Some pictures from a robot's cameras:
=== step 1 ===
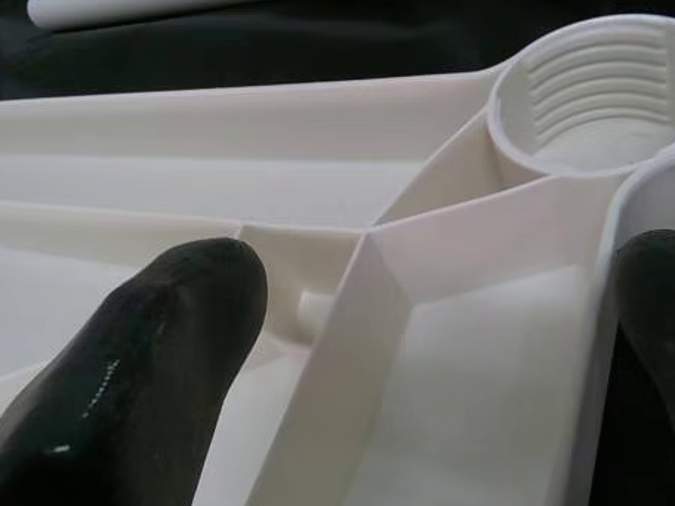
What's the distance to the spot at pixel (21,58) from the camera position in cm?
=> Approximately 40.8 centimeters
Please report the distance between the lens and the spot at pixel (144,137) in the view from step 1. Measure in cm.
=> Approximately 22.7 centimeters
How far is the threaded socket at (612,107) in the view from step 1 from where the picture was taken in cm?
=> Approximately 14.8 centimeters
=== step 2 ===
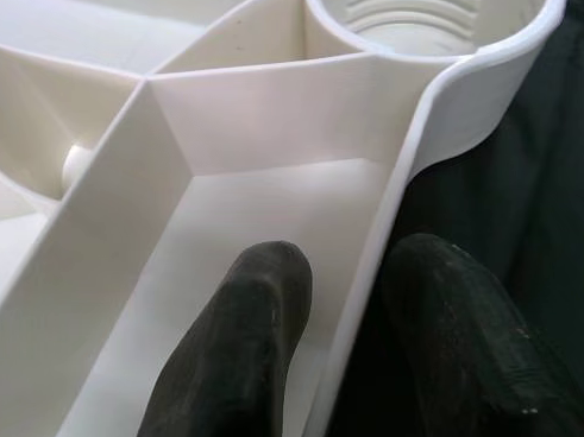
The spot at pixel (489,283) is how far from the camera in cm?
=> Approximately 7.2 centimeters
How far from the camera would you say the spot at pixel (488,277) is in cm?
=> Approximately 7.5 centimeters
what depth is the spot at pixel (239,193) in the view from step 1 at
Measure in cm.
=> Approximately 20.0 centimeters
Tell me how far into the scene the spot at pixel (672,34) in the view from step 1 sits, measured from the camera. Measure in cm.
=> Approximately 13.0 centimeters
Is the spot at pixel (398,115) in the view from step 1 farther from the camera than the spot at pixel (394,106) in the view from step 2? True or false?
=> True
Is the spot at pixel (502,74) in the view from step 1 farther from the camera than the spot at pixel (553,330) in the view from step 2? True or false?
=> True
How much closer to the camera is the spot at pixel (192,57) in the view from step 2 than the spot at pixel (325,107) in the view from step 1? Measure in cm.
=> 6.7 centimeters
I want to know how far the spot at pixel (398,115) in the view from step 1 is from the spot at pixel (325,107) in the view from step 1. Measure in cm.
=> Approximately 2.6 centimeters
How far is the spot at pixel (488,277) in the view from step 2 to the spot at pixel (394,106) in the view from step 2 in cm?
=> Approximately 4.8 centimeters
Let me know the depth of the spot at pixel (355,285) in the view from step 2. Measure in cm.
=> Approximately 7.9 centimeters
